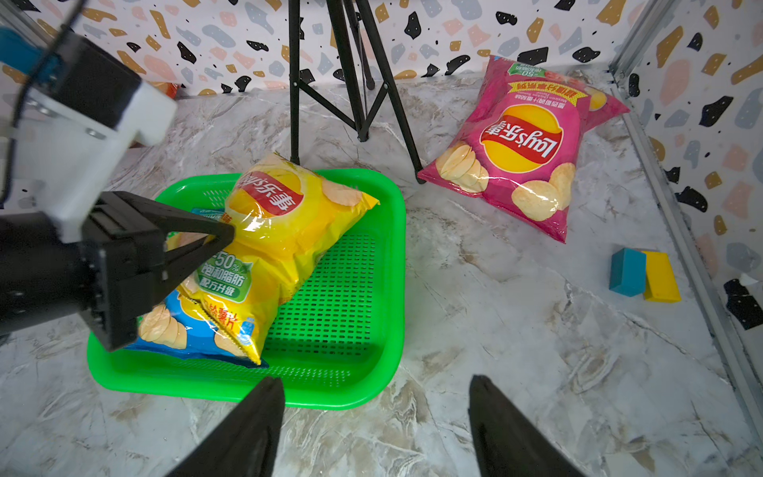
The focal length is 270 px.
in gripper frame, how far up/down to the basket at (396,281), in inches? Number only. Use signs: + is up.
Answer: -3.3
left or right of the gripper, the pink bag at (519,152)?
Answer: right
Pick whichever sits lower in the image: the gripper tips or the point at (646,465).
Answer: the point at (646,465)
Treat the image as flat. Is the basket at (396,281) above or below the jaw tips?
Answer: above
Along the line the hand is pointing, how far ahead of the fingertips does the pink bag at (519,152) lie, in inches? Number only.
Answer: 12.1
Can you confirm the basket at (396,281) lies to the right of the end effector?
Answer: yes
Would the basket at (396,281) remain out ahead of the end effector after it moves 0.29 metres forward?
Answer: no
